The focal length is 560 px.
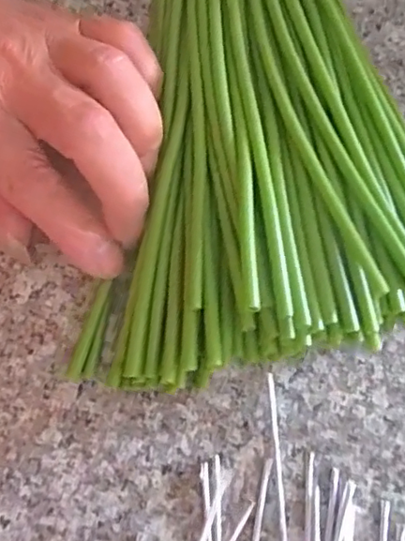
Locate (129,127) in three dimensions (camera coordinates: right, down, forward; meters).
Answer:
(-0.027, -0.054, 0.210)

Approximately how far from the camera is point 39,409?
0.753 ft

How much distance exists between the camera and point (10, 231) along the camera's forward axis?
0.767 feet

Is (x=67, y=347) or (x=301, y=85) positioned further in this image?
(x=67, y=347)

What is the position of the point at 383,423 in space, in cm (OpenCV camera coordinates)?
(6.8, 5.7, 21.0)

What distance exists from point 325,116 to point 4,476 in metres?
0.182

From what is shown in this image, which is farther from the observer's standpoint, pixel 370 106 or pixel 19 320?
pixel 19 320

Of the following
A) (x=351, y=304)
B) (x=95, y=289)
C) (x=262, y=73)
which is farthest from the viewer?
(x=95, y=289)

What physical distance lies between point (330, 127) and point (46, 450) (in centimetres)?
16.4

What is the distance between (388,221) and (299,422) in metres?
0.083

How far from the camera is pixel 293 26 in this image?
0.218 metres

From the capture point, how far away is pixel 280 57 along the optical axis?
8.52 inches

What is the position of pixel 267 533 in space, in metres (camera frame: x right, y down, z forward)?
(0.024, 0.092, 0.205)

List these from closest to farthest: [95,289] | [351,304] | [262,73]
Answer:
[351,304] < [262,73] < [95,289]

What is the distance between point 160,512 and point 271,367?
65mm

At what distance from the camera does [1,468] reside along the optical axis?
22.5cm

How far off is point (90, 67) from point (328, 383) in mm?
150

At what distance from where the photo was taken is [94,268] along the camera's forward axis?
22.2cm

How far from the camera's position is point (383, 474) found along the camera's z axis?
205 millimetres

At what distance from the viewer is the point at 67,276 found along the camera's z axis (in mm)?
244

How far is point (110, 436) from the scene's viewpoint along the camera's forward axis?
0.223 meters

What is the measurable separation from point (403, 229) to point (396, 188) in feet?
0.054

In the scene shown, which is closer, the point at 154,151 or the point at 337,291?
the point at 337,291
